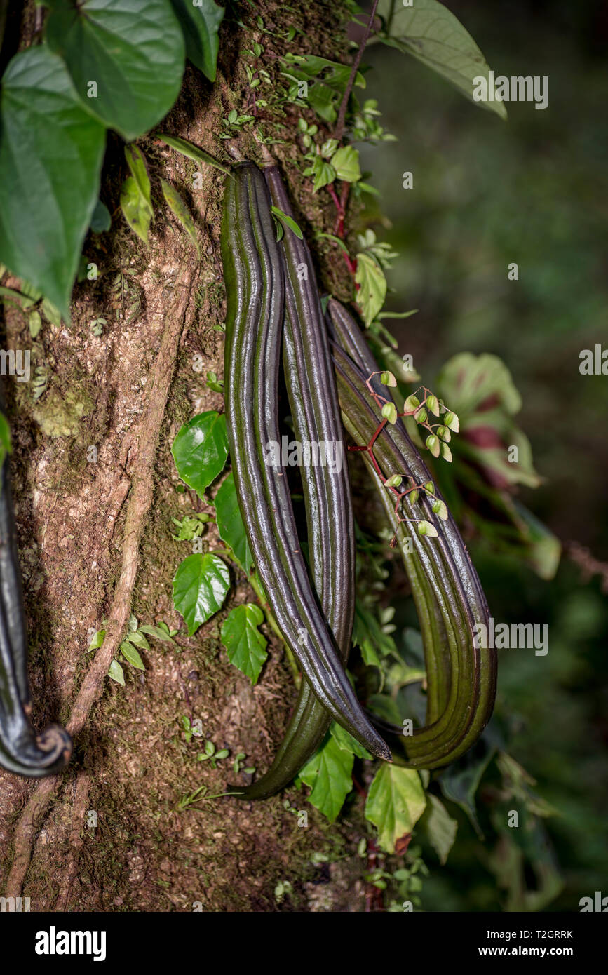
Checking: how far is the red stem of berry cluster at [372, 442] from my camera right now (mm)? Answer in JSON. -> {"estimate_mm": 424}
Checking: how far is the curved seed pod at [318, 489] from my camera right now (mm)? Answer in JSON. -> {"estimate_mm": 408}
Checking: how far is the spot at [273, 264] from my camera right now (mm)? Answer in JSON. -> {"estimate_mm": 400}
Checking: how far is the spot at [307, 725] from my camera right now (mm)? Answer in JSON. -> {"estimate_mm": 412}
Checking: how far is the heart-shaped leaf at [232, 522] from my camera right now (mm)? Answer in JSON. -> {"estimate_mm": 421}
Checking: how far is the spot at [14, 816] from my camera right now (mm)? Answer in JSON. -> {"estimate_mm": 427}
